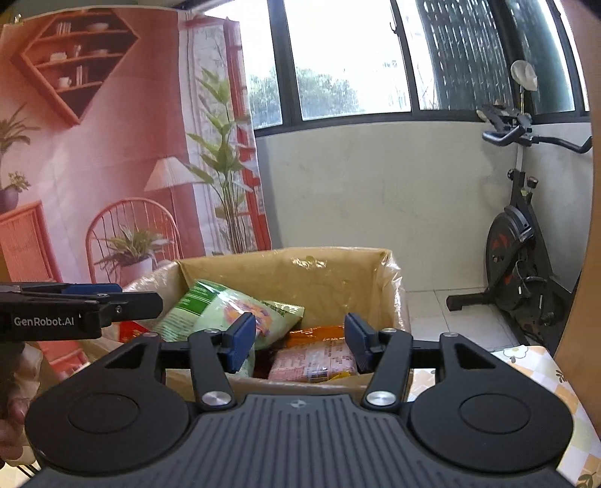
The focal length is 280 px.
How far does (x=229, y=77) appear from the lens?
3.844ft

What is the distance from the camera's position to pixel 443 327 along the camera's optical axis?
47.79 inches

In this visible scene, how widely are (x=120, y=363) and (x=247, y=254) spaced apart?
0.28m

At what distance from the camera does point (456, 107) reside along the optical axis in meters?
1.30

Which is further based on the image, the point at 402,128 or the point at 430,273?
the point at 430,273

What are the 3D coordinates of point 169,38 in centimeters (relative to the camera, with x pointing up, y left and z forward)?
(93.8, 56.9, 89.0)

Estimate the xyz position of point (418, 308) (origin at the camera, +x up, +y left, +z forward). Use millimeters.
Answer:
(-330, -667, 1418)

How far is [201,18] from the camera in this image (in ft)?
3.20

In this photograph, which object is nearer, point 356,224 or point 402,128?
point 402,128

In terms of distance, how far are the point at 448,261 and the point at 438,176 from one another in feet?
1.61

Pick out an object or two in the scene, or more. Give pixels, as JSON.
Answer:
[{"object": "desk", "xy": [541, 360]}]

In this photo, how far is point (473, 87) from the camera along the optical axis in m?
1.23

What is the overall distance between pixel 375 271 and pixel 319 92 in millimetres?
1548

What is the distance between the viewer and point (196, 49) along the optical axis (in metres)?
1.00

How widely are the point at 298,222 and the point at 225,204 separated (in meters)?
0.51

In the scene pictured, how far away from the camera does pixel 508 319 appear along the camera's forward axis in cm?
110.2

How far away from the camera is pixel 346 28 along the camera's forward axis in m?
1.31

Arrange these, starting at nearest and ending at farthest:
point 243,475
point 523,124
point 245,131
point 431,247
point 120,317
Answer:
point 243,475 → point 120,317 → point 523,124 → point 245,131 → point 431,247
